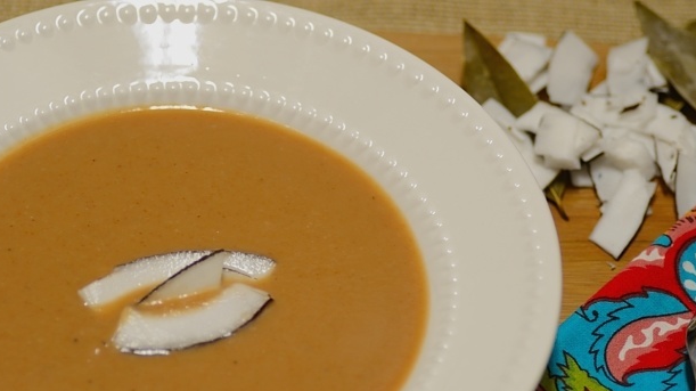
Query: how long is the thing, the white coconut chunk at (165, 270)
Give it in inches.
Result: roughly 2.4 inches
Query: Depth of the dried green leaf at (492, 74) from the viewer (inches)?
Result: roughly 22.2 inches
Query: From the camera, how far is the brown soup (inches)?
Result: roughly 17.2 inches
